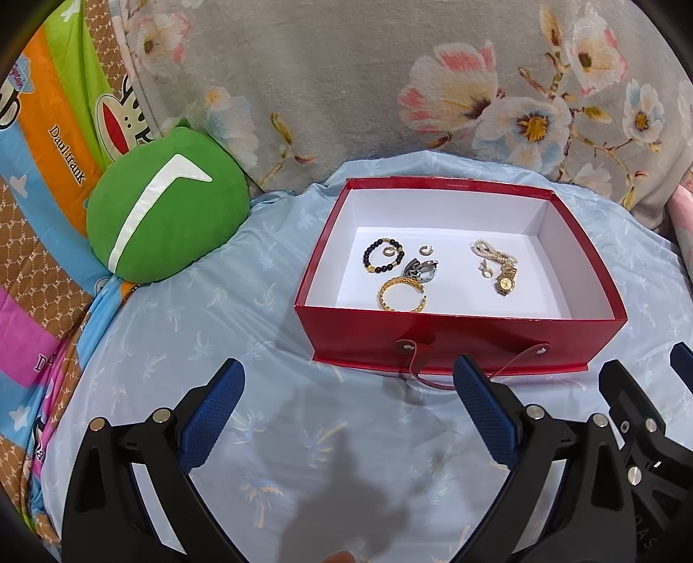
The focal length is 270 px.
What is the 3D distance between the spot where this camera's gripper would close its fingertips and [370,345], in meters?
0.107

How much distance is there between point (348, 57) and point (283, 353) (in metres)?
0.440

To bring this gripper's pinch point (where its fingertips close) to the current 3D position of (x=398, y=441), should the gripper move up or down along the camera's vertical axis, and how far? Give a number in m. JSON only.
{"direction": "down", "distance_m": 0.107}

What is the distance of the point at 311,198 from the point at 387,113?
0.208 meters

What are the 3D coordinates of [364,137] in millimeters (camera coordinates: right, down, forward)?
(35, -265, 442)

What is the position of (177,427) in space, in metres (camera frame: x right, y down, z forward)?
(-0.052, 0.045, 0.061)

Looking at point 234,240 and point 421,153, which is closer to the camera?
point 421,153

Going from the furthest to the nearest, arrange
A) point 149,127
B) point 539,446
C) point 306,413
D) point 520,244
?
point 149,127 → point 520,244 → point 306,413 → point 539,446

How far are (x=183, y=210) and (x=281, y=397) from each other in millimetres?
375

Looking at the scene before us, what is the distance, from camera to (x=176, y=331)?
33.0 centimetres

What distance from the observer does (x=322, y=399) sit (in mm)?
241

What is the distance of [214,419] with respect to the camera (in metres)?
0.078

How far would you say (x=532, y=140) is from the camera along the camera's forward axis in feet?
1.182

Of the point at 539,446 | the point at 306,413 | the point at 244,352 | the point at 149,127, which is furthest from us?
the point at 149,127

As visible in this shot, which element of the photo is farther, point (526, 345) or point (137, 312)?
point (137, 312)

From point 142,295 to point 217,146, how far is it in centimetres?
33.3

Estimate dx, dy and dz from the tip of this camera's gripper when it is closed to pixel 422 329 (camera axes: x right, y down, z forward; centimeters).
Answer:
(6.0, 0.3, 7.0)

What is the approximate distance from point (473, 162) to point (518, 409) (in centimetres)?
46.0

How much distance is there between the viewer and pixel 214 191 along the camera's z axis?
17.51 inches

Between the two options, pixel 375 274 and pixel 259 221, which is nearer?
pixel 375 274

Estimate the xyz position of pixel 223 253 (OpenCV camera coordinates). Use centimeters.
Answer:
(-22.1, -5.1, 44.3)

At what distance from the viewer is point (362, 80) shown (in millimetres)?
344

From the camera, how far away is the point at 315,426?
0.222 m

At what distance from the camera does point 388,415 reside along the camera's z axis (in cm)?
21.9

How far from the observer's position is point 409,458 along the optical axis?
0.188m

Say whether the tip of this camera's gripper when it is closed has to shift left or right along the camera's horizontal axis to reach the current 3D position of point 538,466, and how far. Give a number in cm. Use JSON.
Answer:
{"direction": "right", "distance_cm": 4.8}

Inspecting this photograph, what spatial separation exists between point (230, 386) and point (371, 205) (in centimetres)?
35.4
